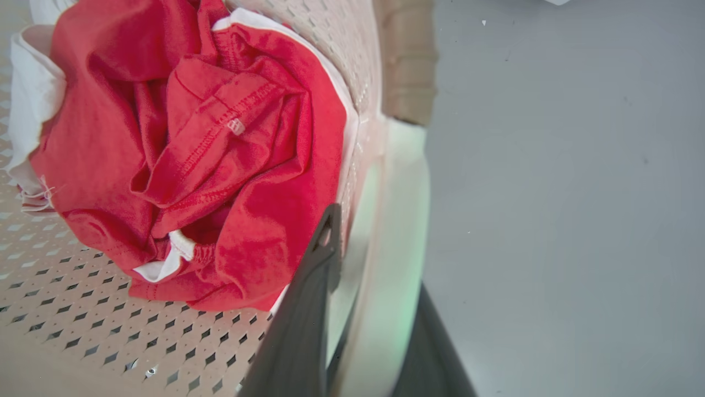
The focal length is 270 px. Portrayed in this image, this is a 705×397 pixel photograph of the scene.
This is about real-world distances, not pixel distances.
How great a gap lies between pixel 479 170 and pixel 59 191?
457 millimetres

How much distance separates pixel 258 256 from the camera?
175mm

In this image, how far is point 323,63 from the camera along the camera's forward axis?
16.0 centimetres

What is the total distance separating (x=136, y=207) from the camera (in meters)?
0.184

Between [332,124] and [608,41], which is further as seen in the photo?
[608,41]

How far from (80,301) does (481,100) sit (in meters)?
0.479

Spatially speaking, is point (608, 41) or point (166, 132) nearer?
point (166, 132)

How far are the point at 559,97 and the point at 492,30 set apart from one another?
0.445 ft

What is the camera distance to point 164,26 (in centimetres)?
16.0

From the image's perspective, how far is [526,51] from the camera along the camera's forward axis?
367 mm

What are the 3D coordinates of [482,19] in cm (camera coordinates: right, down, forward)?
(18.0, -24.2, 36.2)

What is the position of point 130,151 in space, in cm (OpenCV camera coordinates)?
(-14.0, -2.8, 16.9)

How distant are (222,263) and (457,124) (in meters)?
0.356

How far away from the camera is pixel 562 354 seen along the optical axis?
0.299m

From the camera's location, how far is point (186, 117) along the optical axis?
0.537 ft

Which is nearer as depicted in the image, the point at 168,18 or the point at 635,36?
the point at 168,18

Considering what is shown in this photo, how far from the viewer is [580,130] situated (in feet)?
1.256

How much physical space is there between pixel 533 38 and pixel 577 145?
0.165 m

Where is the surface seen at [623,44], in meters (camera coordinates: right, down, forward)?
(0.377, -0.210, 0.352)

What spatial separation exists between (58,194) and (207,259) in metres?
0.113

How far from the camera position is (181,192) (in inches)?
6.79
